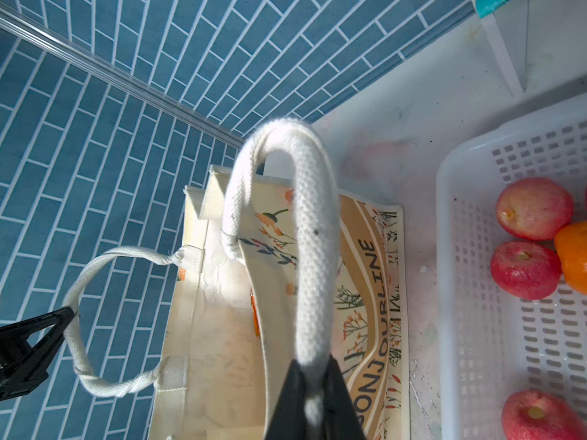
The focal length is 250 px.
Input: Tell me how far into the scene the blue brick-patterned wall near x=66, y=114 sits, measured from the camera. Report lengths in cm. Digits only.
Output: 65.7
Input: Pixel x=536, y=110 and pixel x=143, y=321: which one is nearer to the camera?
Output: pixel x=536, y=110
Input: Tell me the distance from the viewpoint to pixel x=45, y=216. Report lengths in cm. Digits only.
Output: 60.1
